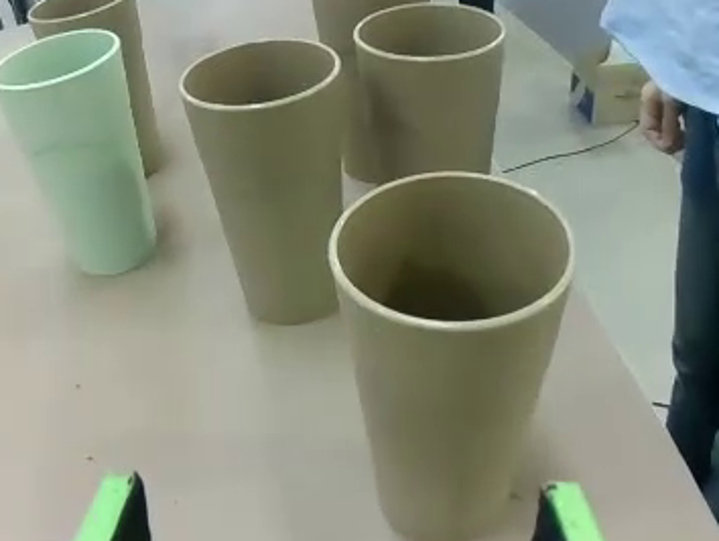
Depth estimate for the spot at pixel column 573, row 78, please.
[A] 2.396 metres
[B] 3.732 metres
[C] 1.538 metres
A
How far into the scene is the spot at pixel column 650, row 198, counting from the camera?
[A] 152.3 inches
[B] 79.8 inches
B
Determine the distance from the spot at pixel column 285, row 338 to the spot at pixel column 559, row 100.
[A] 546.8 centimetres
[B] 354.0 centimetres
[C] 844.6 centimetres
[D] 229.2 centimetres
D
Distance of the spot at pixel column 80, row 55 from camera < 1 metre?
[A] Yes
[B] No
A
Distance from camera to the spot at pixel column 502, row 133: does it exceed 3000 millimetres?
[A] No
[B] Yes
A
